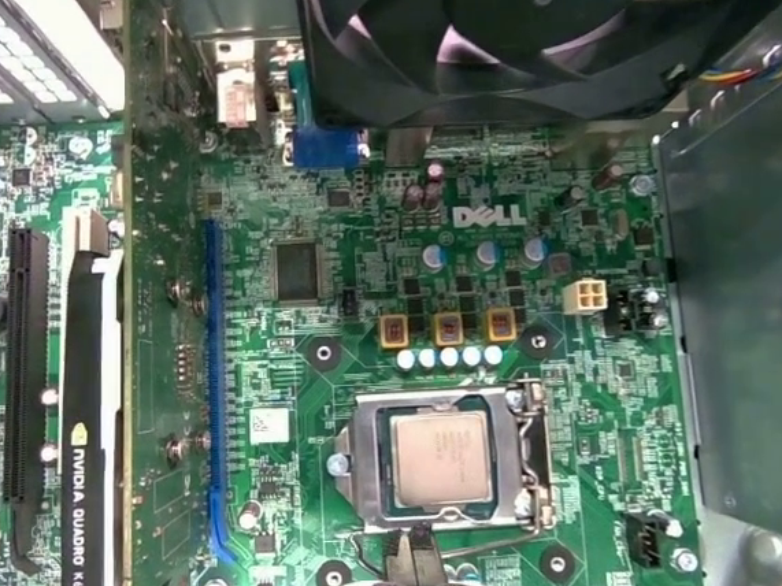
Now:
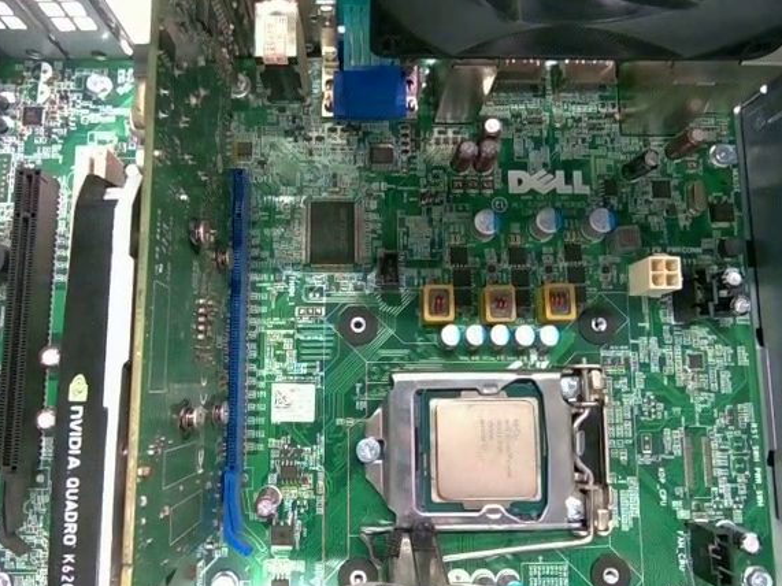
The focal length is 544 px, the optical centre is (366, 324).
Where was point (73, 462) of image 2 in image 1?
[78, 496]
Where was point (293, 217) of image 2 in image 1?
[262, 258]
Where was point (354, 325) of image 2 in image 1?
[320, 353]
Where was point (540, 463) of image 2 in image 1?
[490, 468]
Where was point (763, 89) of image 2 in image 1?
[674, 125]
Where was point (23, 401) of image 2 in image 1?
[27, 438]
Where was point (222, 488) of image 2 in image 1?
[208, 505]
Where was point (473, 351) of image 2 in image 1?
[427, 371]
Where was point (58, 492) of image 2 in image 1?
[66, 521]
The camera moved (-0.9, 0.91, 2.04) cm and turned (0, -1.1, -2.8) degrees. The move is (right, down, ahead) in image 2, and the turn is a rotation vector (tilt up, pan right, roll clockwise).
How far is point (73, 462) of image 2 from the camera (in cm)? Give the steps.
In image 1: (78, 496)
Lens distortion: small
Without the rotation = (78, 496) rotated by (0, 1.1, 2.8) degrees = (83, 480)
Parallax in y = 480 - 462 = 18 px
Pixels from centre = 480 - 324 = 156 px
Depth = (focal length × move down - pixels from centre × move ahead) / parallax = (544 × 0.91 - 156 × 2.04) / 18 = (495.04 - 318.24) / 18 = 176.8 / 18 = 9.8 cm
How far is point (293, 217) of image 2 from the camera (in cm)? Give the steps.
In image 1: (262, 258)
Lens distortion: small
Without the rotation = (262, 258) rotated by (0, 1.1, 2.8) degrees = (276, 253)
Parallax in y = 253 - 217 = 36 px
Pixels from centre = 253 - 324 = -71 px
Depth = (focal length × move down - pixels from centre × move ahead) / parallax = (544 × 0.91 - (-71) × 2.04) / 36 = (495.04 - (-144.84)) / 36 = 639.88 / 36 = 17.8 cm
